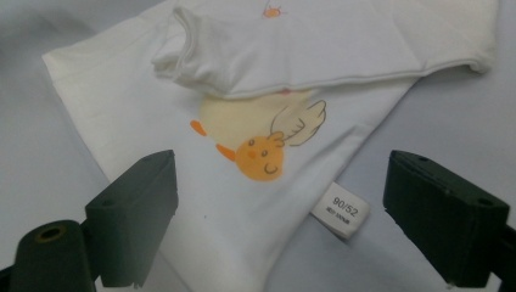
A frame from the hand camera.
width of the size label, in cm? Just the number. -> 2.3
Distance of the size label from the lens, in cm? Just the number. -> 13.5
